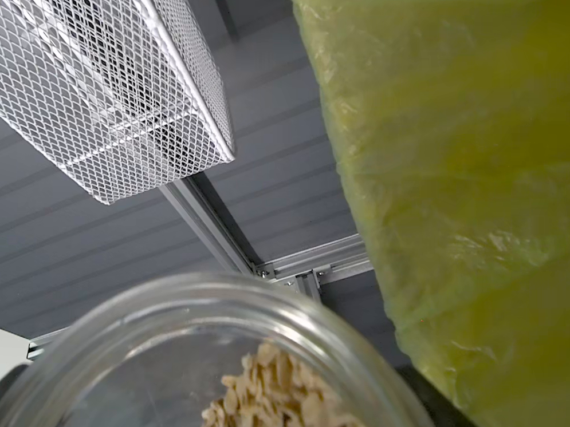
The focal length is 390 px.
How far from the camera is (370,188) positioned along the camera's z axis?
18.2 centimetres

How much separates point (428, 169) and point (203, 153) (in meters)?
0.142

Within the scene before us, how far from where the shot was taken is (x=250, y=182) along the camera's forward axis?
496 millimetres

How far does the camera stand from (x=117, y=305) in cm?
9.1

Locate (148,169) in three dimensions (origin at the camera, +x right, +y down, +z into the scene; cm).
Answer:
(-9.5, -2.8, 25.1)

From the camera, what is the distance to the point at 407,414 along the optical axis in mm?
81

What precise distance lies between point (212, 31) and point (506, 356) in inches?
11.31

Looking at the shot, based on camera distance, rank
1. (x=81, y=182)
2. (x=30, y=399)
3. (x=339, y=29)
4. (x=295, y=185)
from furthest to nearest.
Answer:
(x=295, y=185)
(x=81, y=182)
(x=339, y=29)
(x=30, y=399)

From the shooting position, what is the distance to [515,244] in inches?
6.34

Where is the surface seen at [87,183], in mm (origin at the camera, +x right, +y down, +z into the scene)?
(-137, -19, 247)

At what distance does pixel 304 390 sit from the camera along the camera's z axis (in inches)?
3.45

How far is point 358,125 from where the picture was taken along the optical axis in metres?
0.174

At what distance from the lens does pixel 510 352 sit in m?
0.159

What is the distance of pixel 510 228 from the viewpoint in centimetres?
16.1

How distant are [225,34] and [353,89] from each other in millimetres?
200

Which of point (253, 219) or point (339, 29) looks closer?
point (339, 29)

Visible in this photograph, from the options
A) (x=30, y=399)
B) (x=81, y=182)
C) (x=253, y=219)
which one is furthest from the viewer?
(x=253, y=219)

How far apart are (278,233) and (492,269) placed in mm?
454

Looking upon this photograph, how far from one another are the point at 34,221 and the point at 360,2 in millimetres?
480

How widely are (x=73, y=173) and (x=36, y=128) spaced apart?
0.041 metres

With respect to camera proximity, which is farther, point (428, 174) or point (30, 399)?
point (428, 174)

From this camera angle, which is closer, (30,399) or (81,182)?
(30,399)

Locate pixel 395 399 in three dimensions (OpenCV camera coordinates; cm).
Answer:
(2.0, 3.2, 8.2)
